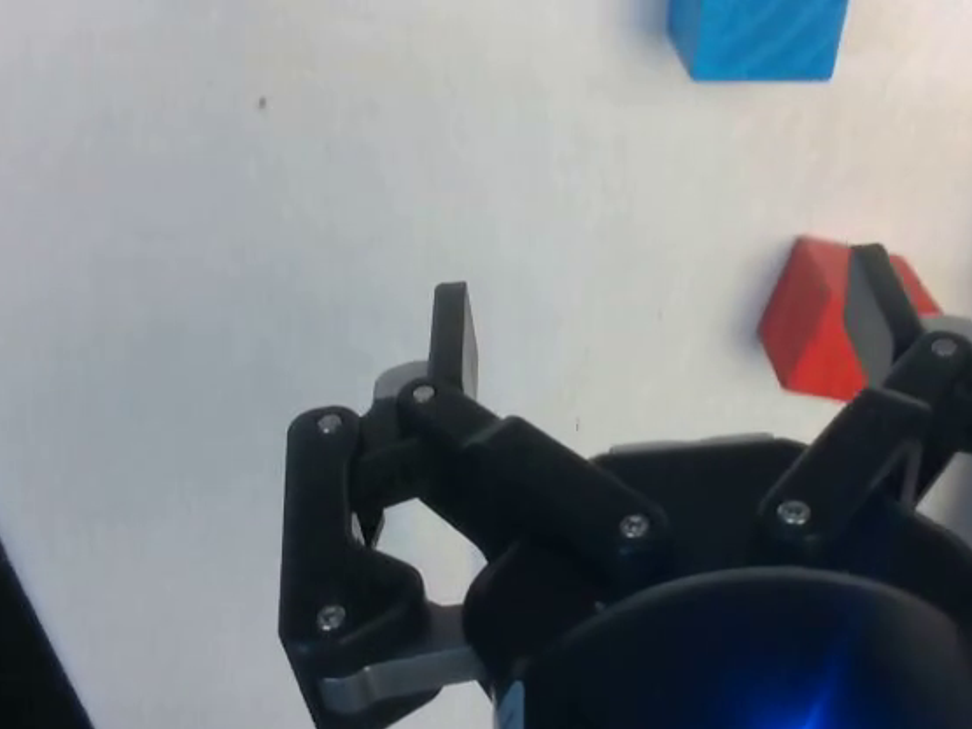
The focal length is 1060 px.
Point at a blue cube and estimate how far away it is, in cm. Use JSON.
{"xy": [757, 35], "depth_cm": 35.1}
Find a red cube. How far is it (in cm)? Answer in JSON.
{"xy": [827, 323], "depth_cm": 42.3}
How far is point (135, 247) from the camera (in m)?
0.440
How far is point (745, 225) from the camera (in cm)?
45.0
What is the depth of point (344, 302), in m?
0.460
